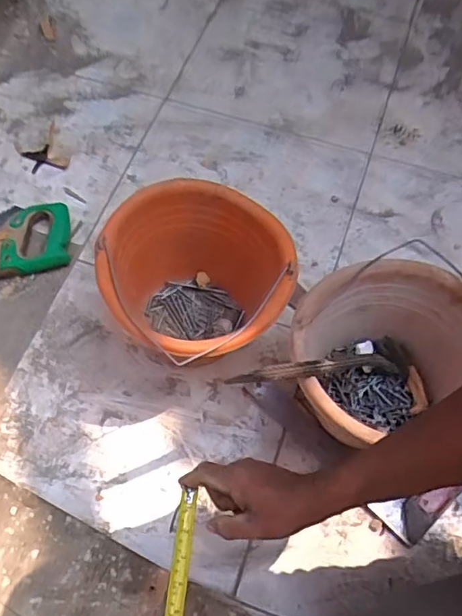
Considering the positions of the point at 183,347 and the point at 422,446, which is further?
the point at 183,347

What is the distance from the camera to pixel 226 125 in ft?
3.349

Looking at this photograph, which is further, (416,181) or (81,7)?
(81,7)

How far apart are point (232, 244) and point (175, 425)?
0.880 ft

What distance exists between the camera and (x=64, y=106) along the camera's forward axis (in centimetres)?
103.2

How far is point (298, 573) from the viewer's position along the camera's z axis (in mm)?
639

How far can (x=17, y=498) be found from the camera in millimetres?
624

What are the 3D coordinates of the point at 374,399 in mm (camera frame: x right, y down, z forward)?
(197, 134, 748)

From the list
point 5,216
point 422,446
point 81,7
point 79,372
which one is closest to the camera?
point 422,446

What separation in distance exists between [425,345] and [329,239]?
10.15 inches

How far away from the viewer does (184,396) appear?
75.3 cm

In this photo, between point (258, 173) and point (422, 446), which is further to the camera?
point (258, 173)

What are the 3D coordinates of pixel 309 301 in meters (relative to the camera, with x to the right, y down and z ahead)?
(0.092, -0.002, 0.662)

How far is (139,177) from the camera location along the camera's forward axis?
958 mm

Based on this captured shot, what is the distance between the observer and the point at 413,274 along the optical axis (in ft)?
2.317

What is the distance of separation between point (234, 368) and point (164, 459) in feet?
0.566

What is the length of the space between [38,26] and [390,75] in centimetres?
70.7

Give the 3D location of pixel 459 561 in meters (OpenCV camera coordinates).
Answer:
(0.290, 0.328, 0.666)

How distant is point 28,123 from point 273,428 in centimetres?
72.8

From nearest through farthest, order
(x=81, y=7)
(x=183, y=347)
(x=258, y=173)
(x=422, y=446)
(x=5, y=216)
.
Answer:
(x=422, y=446), (x=183, y=347), (x=5, y=216), (x=258, y=173), (x=81, y=7)

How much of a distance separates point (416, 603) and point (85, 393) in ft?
1.610

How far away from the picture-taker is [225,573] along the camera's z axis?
2.061 feet

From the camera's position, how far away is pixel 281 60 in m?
1.121
